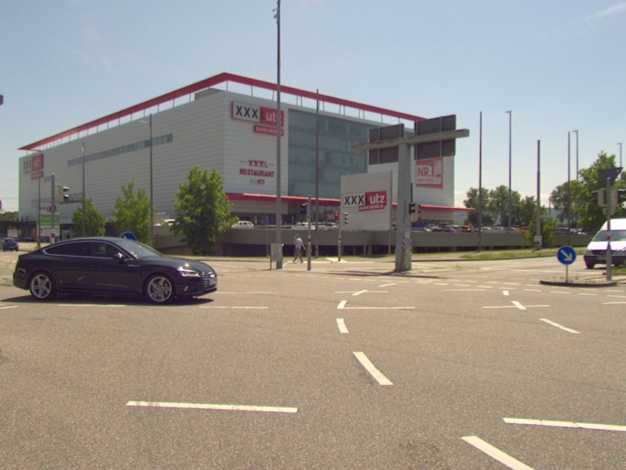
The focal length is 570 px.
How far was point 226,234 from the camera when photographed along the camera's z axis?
169 ft

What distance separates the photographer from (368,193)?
43610mm

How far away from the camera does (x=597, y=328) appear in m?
9.66

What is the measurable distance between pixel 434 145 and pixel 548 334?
18.1 meters

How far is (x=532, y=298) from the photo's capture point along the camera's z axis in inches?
570

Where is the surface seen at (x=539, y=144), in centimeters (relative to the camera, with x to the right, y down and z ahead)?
(2037, -802, 5468)

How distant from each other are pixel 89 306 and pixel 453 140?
18.6 meters

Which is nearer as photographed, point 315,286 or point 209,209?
point 315,286

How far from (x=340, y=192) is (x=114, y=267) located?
34.9m

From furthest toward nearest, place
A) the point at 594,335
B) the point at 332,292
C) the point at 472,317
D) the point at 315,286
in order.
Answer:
the point at 315,286 → the point at 332,292 → the point at 472,317 → the point at 594,335

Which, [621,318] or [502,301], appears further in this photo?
[502,301]

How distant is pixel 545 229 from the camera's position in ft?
186

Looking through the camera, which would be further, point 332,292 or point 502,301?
point 332,292

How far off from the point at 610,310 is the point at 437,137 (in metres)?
14.2

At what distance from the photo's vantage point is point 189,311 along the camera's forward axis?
10.5m

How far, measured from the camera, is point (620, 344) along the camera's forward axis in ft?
27.5

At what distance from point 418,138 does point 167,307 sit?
17.7 m

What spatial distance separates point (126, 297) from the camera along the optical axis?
37.3ft

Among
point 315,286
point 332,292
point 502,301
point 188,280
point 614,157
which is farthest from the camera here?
point 614,157

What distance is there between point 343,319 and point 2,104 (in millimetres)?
13787

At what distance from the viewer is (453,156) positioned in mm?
25504

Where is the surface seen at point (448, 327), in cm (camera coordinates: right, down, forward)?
(213, 144, 948)

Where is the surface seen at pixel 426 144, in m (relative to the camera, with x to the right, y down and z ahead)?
(5.04, -3.97, 26.36)
